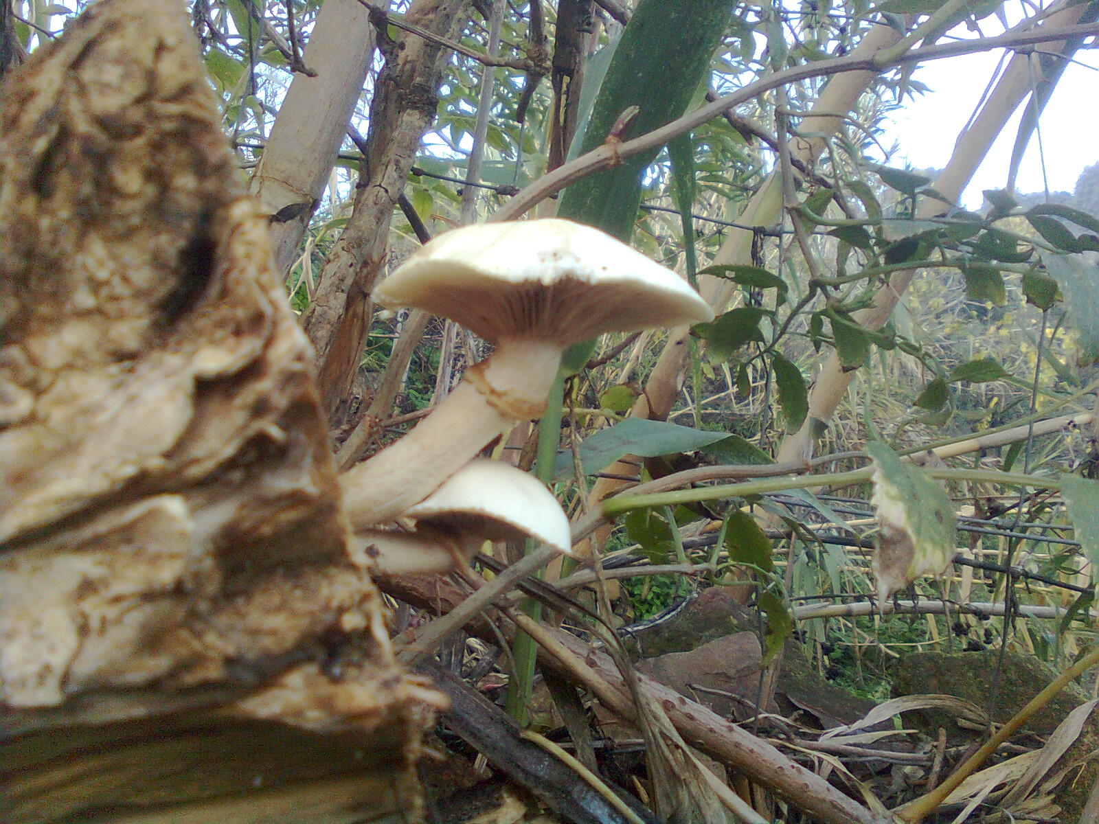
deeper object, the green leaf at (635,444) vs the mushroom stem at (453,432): the green leaf
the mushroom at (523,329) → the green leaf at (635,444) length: 7.8 cm
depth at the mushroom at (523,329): 21.8 cm
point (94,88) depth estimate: 15.5 cm
